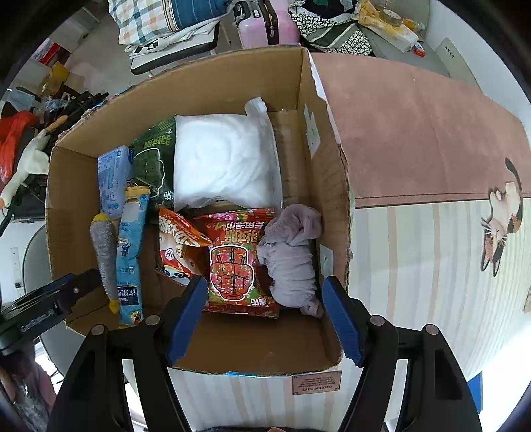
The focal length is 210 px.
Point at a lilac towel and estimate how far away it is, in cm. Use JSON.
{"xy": [292, 259], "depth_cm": 17.9}
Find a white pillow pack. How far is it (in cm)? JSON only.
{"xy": [222, 166], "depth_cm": 17.2}
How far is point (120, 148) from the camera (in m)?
0.21
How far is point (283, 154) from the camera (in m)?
0.23
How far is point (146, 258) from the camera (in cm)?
24.5
